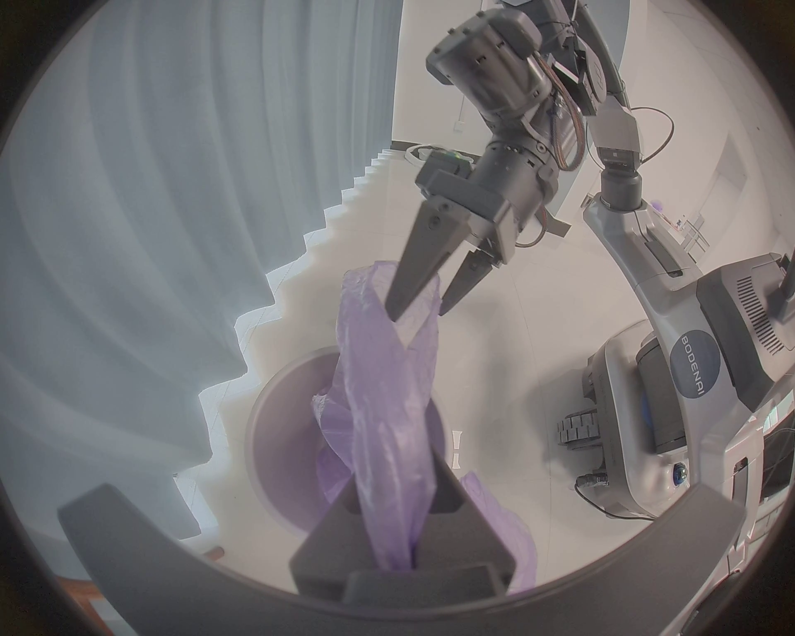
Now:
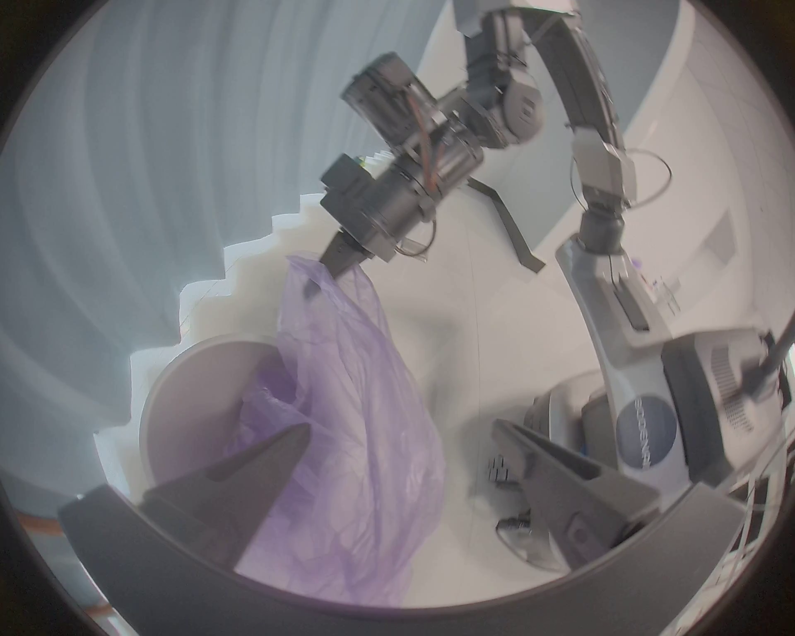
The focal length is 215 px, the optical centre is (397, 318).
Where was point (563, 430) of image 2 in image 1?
[623, 381]
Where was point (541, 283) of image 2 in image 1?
[569, 245]
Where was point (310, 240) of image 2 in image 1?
[343, 254]
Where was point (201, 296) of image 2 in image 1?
[255, 324]
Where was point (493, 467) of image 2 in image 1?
[563, 429]
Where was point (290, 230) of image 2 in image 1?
[322, 246]
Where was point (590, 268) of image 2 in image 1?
[619, 225]
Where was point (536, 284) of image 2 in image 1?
[564, 248]
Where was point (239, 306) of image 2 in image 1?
[293, 325]
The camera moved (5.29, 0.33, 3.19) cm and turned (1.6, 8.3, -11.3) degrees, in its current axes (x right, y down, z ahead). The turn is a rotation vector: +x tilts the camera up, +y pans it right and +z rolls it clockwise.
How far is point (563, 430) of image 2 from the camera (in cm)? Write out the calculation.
Same point in image 1: (623, 381)
Lens distortion: too large to triangulate
Estimated depth ≈ 30.9 cm
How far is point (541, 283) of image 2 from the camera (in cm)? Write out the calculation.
Same point in image 1: (569, 245)
Lens distortion: too large to triangulate
Estimated depth ≈ 112.9 cm
